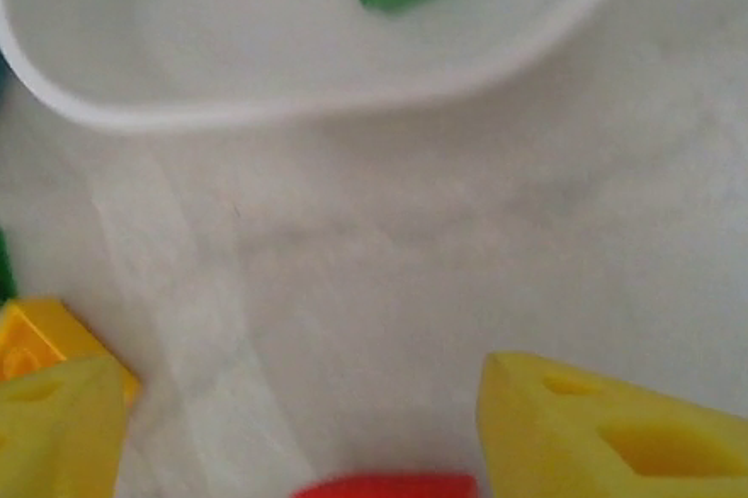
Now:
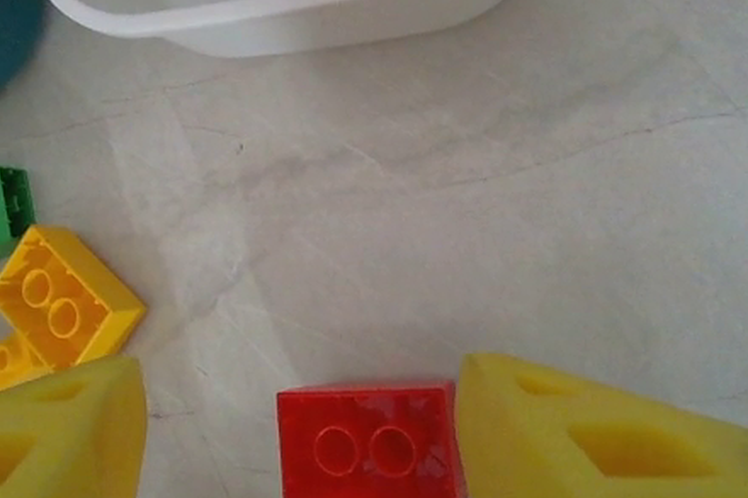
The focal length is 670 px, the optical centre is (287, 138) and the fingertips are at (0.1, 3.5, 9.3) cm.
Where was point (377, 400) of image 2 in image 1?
out of view
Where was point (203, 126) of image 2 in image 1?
[194, 187]
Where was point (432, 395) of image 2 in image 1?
out of view
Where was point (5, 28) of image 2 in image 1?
out of view
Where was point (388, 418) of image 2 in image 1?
out of view
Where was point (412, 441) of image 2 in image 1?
out of view
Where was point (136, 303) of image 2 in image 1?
[129, 378]
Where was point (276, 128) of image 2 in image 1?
[274, 193]
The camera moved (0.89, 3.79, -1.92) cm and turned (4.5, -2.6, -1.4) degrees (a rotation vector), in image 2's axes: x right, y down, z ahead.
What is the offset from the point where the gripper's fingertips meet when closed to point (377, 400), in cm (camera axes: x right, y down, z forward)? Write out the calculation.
Same point in image 1: out of view, so can't triangulate
Depth by eye ≈ 18.0 cm
Right of the camera = (x - centre x) · depth / focal length = (377 - 287) · 18.0 / 670 = 2.4 cm
Down from the camera = (y - centre y) · depth / focal length = (400 - 138) · 18.0 / 670 = 7.0 cm
From the fingertips = (right, down, depth) - fingertips = (2.4, 7.0, 18.0) - (0.1, 3.5, 9.3) = (2.3, 3.5, 8.7) cm
Between the fingers? no
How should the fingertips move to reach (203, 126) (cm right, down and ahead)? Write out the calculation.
Same point in image 1: (194, 187)
Lens distortion: small
Without the rotation = (194, 187) rotated by (-4.5, 2.6, 1.4) degrees = (222, 238)
Shift in y = 238 - 126 = 112 px
Pixels from centre = 238 - 138 = 100 px
Depth = (focal length · move down - pixels from centre · move ahead) / shift = (670 · 3.79 - 100 · (-1.92)) / 112 = (2539.3 - (-192)) / 112 = 2731.3 / 112 = 24.4 cm
Right of the camera = (x - centre x) · depth / focal length = (203 - 287) · 24.4 / 670 = -3.1 cm
Down from the camera = (y - centre y) · depth / focal length = (126 - 138) · 24.4 / 670 = -0.4 cm
From the fingertips = (right, down, depth) - fingertips = (-3.1, -0.4, 24.4) - (0.1, 3.5, 9.3) = (-3.2, -3.9, 15.1) cm
Between the fingers? no
